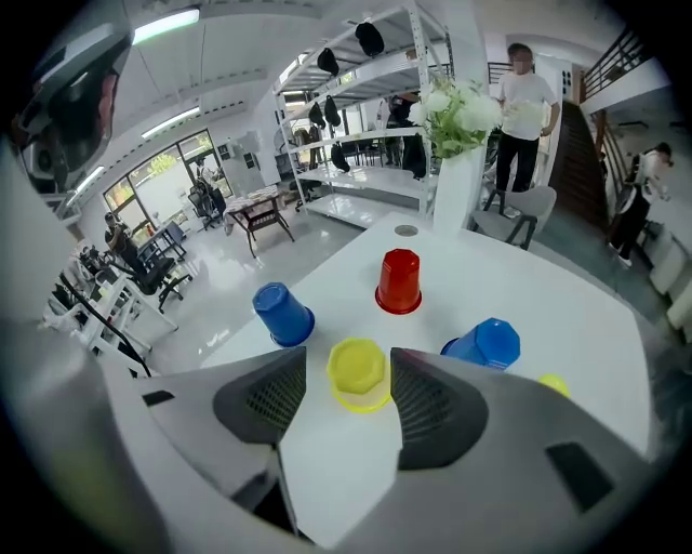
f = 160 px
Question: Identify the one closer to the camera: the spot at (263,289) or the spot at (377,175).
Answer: The spot at (263,289).

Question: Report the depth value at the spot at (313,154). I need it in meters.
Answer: 2.35 meters.

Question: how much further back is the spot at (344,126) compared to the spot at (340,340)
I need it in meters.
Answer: 4.69 meters.

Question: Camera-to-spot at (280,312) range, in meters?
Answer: 0.18 meters.

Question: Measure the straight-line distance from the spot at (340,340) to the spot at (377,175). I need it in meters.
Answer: 1.69 meters.

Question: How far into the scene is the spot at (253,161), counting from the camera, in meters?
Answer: 3.82 meters.

